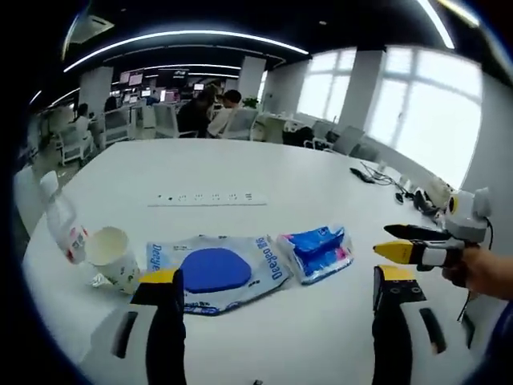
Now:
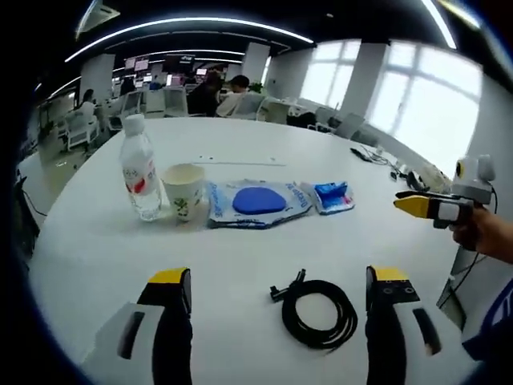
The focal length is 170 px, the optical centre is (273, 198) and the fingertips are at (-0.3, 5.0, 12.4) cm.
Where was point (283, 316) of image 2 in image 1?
out of view
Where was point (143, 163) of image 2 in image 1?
[65, 232]
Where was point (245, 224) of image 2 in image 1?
[189, 309]
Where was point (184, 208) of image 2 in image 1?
[117, 285]
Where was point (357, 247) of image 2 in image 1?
[351, 320]
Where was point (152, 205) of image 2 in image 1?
[91, 273]
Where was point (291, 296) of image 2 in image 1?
out of view
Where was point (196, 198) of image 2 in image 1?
[126, 275]
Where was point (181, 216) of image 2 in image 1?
[119, 289]
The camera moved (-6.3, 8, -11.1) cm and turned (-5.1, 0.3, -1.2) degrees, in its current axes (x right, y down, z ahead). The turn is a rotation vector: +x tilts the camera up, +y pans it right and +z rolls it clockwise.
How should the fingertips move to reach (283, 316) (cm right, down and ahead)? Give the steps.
Match in image 1: out of view, so can't triangulate
Depth by eye: about 17.1 cm
Right of the camera: about 1.2 cm
Down from the camera: about 14.4 cm
Offset = (right, down, depth) - fingertips = (1.2, 14.4, 17.1) - (-0.3, 5.0, 12.4) = (1.5, 9.4, 4.7) cm
Would closing now pinch that exact spot? no
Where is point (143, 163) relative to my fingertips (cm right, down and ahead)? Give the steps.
Match in image 1: (65, 232)
Lens distortion: too large to triangulate
Depth by eye: about 18.4 cm
Right of the camera: about -18.2 cm
Down from the camera: about -4.9 cm
Offset = (right, down, depth) - fingertips = (-18.2, -4.9, 18.4) - (-0.3, 5.0, 12.4) = (-17.9, -9.9, 6.0) cm
Would closing now pinch that exact spot? no
